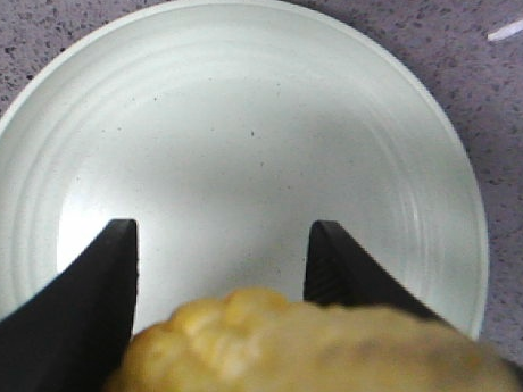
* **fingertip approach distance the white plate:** 12.5 centimetres
